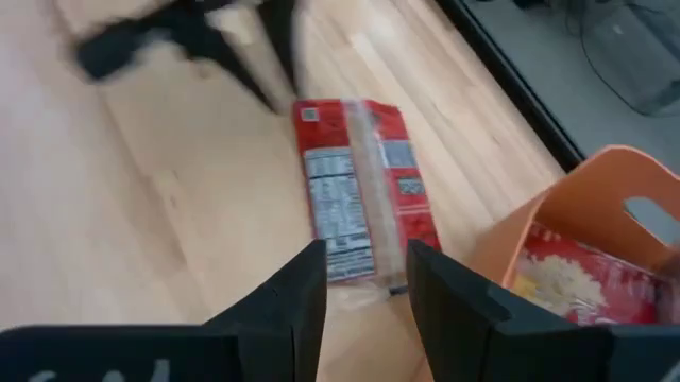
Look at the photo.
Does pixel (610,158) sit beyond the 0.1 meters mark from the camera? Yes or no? Yes.
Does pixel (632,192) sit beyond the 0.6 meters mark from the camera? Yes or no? No.
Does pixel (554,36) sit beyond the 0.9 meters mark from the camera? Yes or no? Yes.
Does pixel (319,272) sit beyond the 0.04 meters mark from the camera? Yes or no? Yes.
